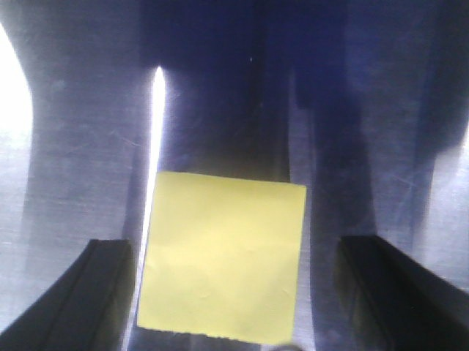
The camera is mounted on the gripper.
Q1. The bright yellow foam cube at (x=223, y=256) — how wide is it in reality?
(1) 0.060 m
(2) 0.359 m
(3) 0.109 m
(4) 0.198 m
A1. 1

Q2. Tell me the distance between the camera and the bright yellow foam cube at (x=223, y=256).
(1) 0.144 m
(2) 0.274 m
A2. 1

